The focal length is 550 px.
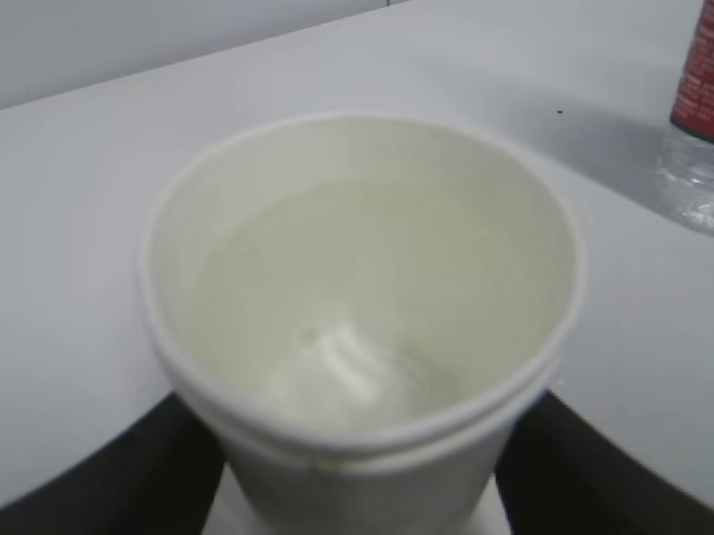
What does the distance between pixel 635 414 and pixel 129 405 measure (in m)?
0.157

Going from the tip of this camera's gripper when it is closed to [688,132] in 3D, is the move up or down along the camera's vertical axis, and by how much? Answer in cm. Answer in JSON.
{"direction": "up", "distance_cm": 7.2}

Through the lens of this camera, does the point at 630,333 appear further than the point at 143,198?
No

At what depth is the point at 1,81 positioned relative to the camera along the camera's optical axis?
34.4cm

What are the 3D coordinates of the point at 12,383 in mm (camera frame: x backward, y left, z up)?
(-187, 116, -45)

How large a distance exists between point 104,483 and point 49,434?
4.58 inches

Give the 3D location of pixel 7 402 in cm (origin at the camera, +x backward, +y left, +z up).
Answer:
(-18.1, 11.4, -5.0)

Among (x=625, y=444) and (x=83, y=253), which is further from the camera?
(x=83, y=253)

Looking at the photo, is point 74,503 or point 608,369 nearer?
point 74,503

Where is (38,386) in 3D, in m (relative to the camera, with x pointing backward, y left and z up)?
(-0.186, 0.107, -0.046)

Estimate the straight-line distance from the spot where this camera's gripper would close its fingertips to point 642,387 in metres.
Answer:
0.101

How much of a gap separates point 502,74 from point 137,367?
275 mm

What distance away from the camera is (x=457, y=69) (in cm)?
35.6

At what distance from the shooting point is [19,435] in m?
0.171

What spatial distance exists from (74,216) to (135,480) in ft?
0.688

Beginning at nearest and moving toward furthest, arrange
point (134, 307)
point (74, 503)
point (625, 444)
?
point (74, 503) < point (625, 444) < point (134, 307)

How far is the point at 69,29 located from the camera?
34.6 cm

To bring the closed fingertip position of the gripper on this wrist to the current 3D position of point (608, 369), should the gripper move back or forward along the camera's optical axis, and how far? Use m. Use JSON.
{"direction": "forward", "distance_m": 0.057}

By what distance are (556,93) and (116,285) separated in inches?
10.18

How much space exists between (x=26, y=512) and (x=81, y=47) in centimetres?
35.8

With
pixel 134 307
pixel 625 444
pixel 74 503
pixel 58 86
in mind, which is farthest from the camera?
pixel 58 86

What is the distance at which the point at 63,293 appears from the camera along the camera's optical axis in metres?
0.219

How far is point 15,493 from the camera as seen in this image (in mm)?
154

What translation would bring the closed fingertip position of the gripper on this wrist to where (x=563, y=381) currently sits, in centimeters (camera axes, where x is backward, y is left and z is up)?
(-5.3, -6.3, -1.0)

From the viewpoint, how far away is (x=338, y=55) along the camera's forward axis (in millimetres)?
379

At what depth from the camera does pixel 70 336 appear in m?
0.202

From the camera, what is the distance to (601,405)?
6.60 inches
